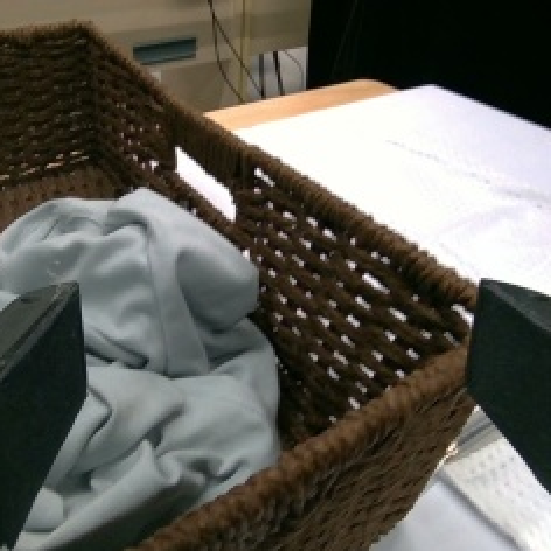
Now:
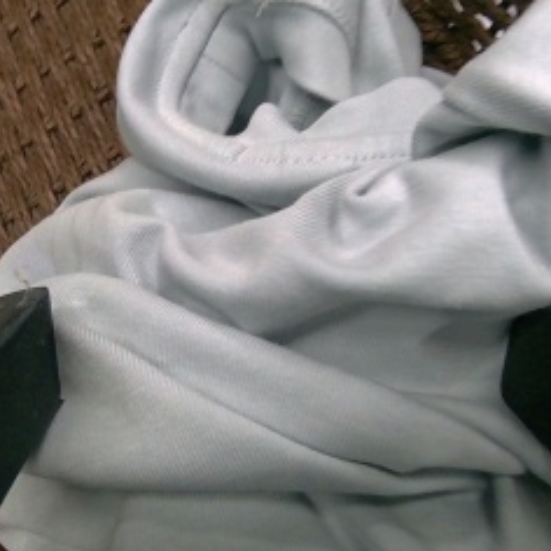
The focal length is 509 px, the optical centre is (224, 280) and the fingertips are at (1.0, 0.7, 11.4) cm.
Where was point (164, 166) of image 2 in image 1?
[11, 272]
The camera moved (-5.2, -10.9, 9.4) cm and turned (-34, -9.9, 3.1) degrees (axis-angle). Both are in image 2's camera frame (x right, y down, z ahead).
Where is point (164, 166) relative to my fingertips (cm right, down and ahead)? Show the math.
In image 1: (11, 272)
Lens distortion: small
With the camera's turn undone = (11, 272) rotated by (34, 9.9, -3.1) degrees = (70, -51)
Shift in y = -51 - 166 = -217 px
Pixels from centre = -51 - 280 = -331 px
Depth = (focal length * move down - pixels from centre * move ahead) / shift = (509 * (-10.9) - (-331) * 9.4) / (-217) = (-5548.1 - (-3111.4)) / (-217) = -2436.7 / (-217) = 11.2 cm
Right of the camera = (x - centre x) * depth / focal length = (164 - 224) * 11.2 / 509 = -1.3 cm
Down from the camera = (y - centre y) * depth / focal length = (166 - 280) * 11.2 / 509 = -2.5 cm
From the fingertips = (right, down, depth) - fingertips = (-1.3, -2.5, 11.2) - (1.0, 0.7, 11.4) = (-2.3, -3.2, -0.2) cm
Between the fingers? no
